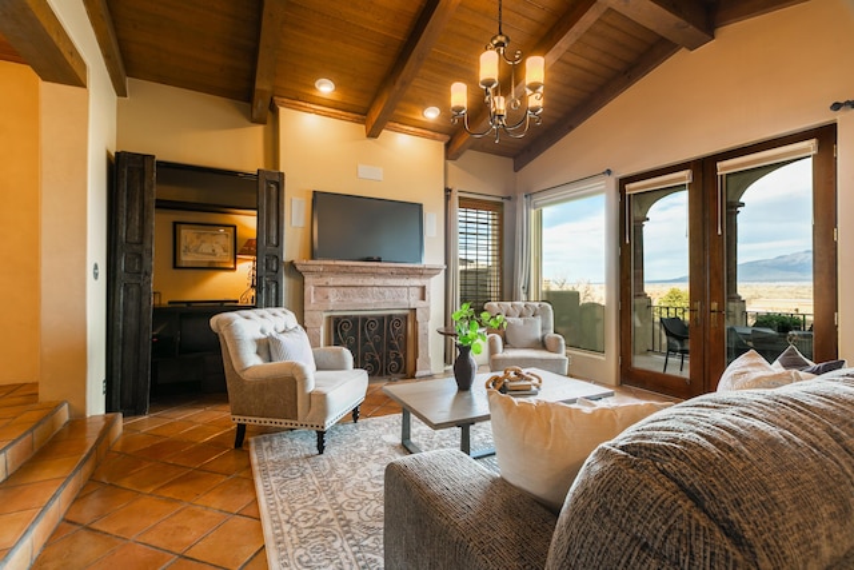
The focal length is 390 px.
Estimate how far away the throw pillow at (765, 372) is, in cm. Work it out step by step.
Edges: (718, 382), (803, 376)
Actual span ~ 28.2 cm
Apparent span = sqrt((803 - 718)**2 + (382 - 376)**2) = 85 px
Depth = focal length * actual span / apparent span = 390 * 28.2 / 85 = 129.4 cm
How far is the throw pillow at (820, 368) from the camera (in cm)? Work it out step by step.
Edges: (800, 370), (845, 360)
Actual span ~ 14.8 cm
Apparent span = sqrt((845 - 800)**2 + (370 - 360)**2) = 46 px
Depth = focal length * actual span / apparent span = 390 * 14.8 / 46 = 125.5 cm
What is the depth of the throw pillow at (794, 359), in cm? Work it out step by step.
Edges: (788, 345), (813, 366)
Actual span ~ 12.4 cm
Apparent span = sqrt((813 - 788)**2 + (366 - 345)**2) = 33 px
Depth = focal length * actual span / apparent span = 390 * 12.4 / 33 = 146.5 cm
